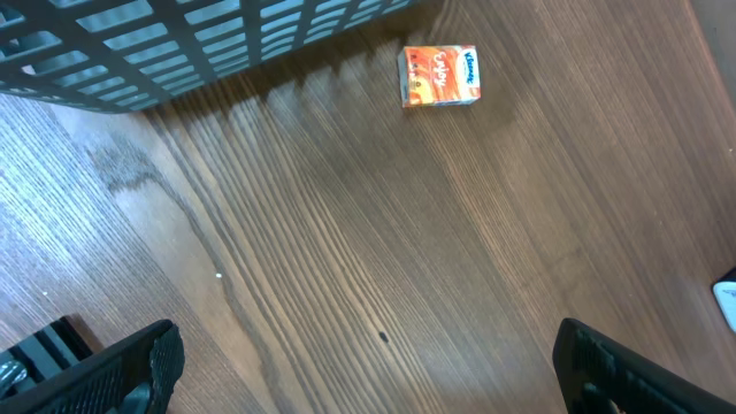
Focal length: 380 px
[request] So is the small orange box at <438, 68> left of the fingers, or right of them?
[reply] right
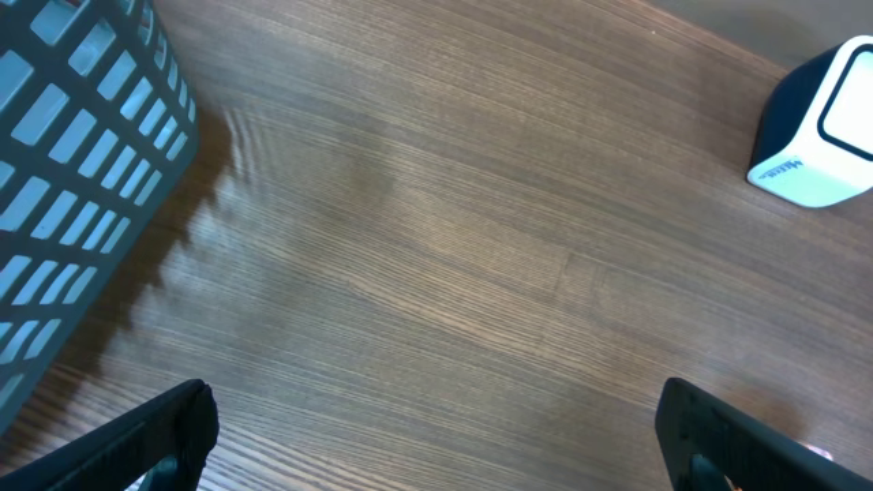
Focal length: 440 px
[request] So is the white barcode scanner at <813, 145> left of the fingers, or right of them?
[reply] right
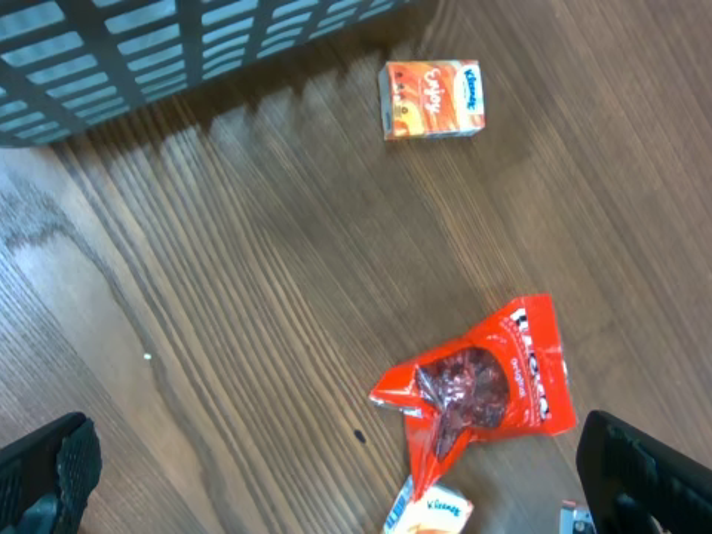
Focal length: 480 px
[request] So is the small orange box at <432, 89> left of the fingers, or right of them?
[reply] right
